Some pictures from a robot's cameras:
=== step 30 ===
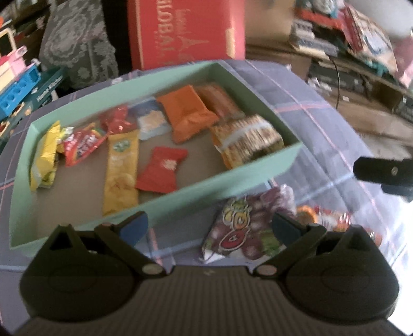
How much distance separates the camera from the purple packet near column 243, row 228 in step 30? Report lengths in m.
0.173 m
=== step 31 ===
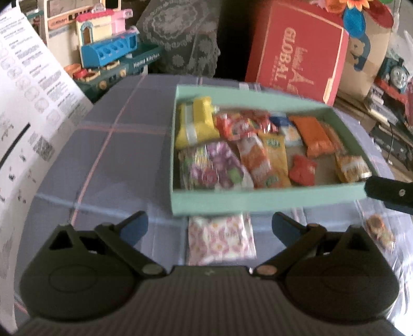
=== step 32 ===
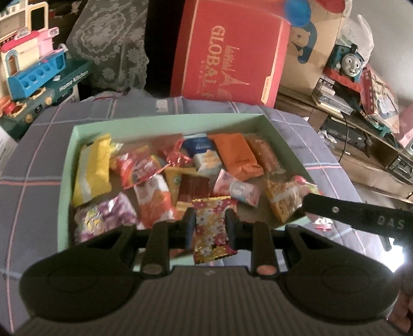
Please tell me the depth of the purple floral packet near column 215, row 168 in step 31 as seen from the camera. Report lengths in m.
0.271 m
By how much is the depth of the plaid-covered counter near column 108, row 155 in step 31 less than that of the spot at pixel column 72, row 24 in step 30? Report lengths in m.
0.288 m
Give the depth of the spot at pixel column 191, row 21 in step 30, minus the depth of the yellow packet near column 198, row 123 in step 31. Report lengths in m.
0.137 m
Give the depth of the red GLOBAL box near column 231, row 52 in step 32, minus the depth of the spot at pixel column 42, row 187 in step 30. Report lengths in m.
0.286 m
